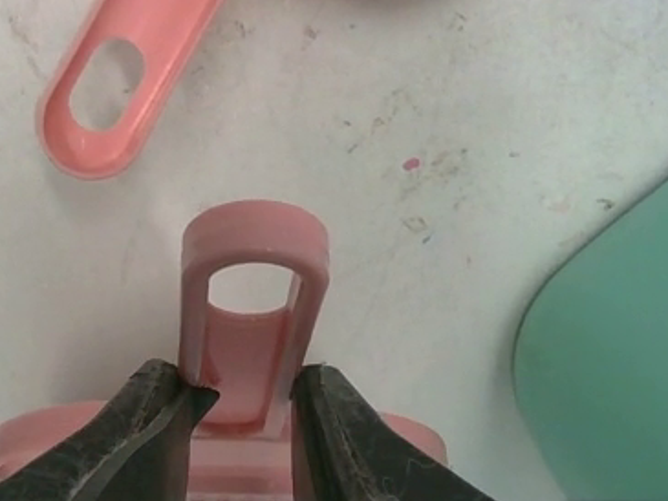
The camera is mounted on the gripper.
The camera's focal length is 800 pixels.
Q1. Which one is closer to the lens, the pink brush at column 257, row 229 or the spot at pixel column 339, row 287, in this image?
A1. The pink brush at column 257, row 229 sits closer.

Q2. I'd like the distance from the camera to the spot at pixel column 493, row 256. In cm, please.
A2. Approximately 28.0 centimetres.

Q3. Quick one: depth of the spot at pixel column 246, row 194 (cm)?
A3. Looks like 24.7 centimetres.

Q4. Is the spot at pixel column 656, row 397 nearer to the camera than the spot at pixel column 474, row 194, or the other way round?
A4. The spot at pixel column 656, row 397 is in front.

Q5. Estimate, in the real 3D scene, the distance from the spot at pixel column 246, row 194 to the pink brush at column 257, row 229. In cm, please.
A5. Straight line: 13.8 centimetres.

Q6. What's the camera depth reading for the spot at pixel column 557, row 445 (cm)?
A6. That's 25.9 centimetres.

Q7. Give me the depth of the spot at pixel column 423, row 253. In cm, please.
A7. That's 27.1 centimetres.

